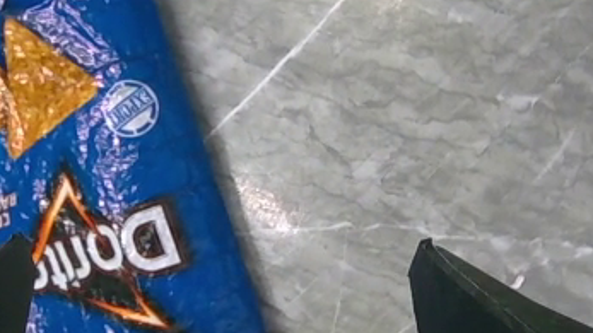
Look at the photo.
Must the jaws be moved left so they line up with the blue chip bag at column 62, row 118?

yes

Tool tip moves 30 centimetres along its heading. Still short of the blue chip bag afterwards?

no

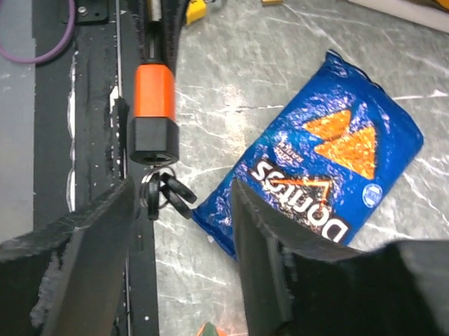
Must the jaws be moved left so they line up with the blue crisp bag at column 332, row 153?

no

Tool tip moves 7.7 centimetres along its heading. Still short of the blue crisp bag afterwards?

yes

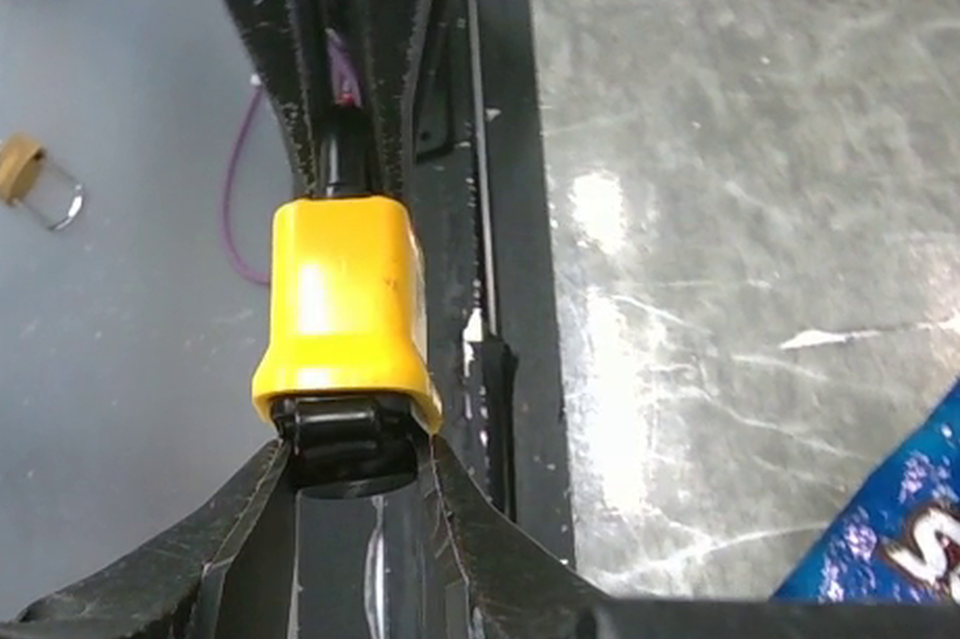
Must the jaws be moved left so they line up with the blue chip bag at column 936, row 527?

no

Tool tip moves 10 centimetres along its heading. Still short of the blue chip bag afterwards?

no

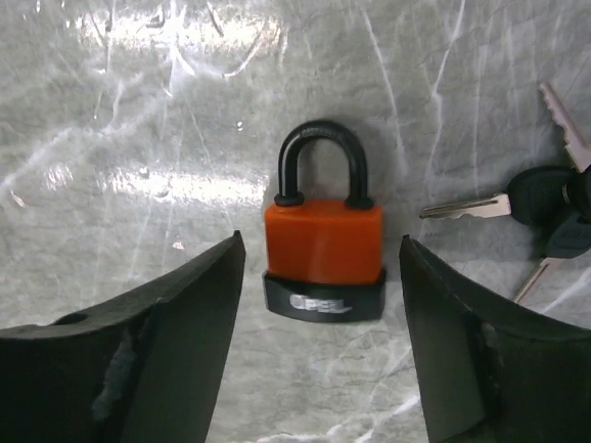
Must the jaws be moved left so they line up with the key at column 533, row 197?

no

